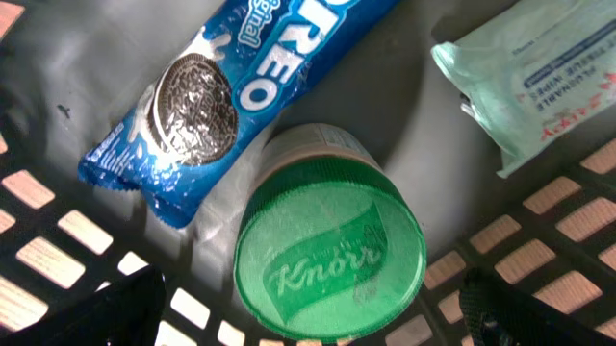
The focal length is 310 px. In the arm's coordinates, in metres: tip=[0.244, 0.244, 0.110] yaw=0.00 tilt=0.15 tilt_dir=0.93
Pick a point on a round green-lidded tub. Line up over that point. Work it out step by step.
Round green-lidded tub: at (330, 253)
Where the gripper would land: (304, 265)
Gap right in the picture ~ 0.009 m
Gap up in the picture ~ 0.005 m
Picture right, in the arm's axes = (cos(yaw), sin(yaw)) = (cos(0.00), sin(0.00)) = (1.000, 0.000)
Picture up, in the arm's axes = (-sin(yaw), cos(yaw)) = (0.000, 1.000)
Move = gap right * picture right + gap up * picture up = 0.009 * (1.000, 0.000) + 0.005 * (0.000, 1.000) = (0.009, 0.005) m
Goal = tip + move = (0.244, 0.244) + (0.009, 0.005) = (0.253, 0.249) m
Length of the move = sqrt(0.009**2 + 0.005**2) = 0.010 m
Lined up before the move (within 0.02 m)? 0.010 < 0.02, so yes
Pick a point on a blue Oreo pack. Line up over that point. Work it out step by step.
Blue Oreo pack: at (268, 46)
Where the gripper would land: (304, 265)
Gap right in the picture ~ -0.012 m
Gap up in the picture ~ 0.071 m
Picture right, in the arm's axes = (cos(yaw), sin(yaw)) = (cos(0.00), sin(0.00)) = (1.000, 0.000)
Picture up, in the arm's axes = (-sin(yaw), cos(yaw)) = (0.000, 1.000)
Move = gap right * picture right + gap up * picture up = -0.012 * (1.000, 0.000) + 0.071 * (0.000, 1.000) = (-0.012, 0.071) m
Goal = tip + move = (0.244, 0.244) + (-0.012, 0.071) = (0.232, 0.315) m
Length of the move = sqrt((-0.012)**2 + 0.071**2) = 0.072 m
Lined up before the move (within 0.02 m)? 0.072 >= 0.02, so no
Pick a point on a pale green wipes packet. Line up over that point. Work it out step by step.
Pale green wipes packet: at (531, 65)
Where the gripper would land: (304, 265)
Gap right in the picture ~ 0.110 m
Gap up in the picture ~ 0.064 m
Picture right, in the arm's axes = (cos(yaw), sin(yaw)) = (cos(0.00), sin(0.00)) = (1.000, 0.000)
Picture up, in the arm's axes = (-sin(yaw), cos(yaw)) = (0.000, 1.000)
Move = gap right * picture right + gap up * picture up = 0.110 * (1.000, 0.000) + 0.064 * (0.000, 1.000) = (0.110, 0.064) m
Goal = tip + move = (0.244, 0.244) + (0.110, 0.064) = (0.354, 0.308) m
Length of the move = sqrt(0.110**2 + 0.064**2) = 0.127 m
Lined up before the move (within 0.02 m)? 0.127 >= 0.02, so no
